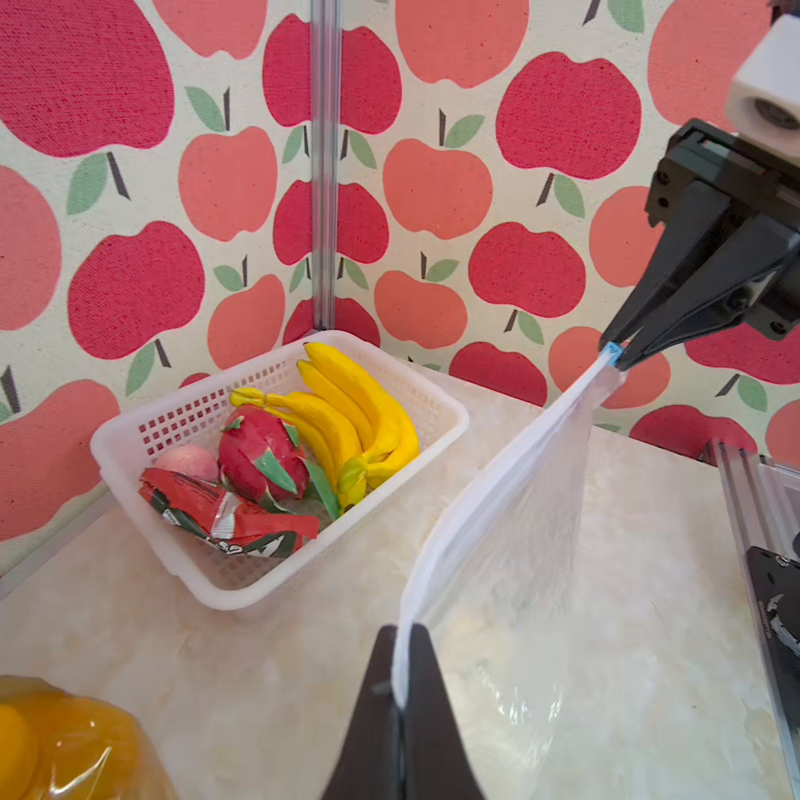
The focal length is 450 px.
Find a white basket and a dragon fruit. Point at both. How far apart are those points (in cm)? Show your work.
White basket: pixel (177, 421), depth ≈ 51.9 cm
Dragon fruit: pixel (261, 457), depth ≈ 48.3 cm
Difference in the image plane ≈ 11.4 cm
Depth difference = 51.9 − 48.3 = 3.6 cm
Total distance = √(difference in the image plane² + depth difference²) = √(11.4² + 3.6²) = 12.0 cm
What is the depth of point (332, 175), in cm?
77.9
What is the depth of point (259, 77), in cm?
60.8
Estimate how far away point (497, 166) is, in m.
0.68
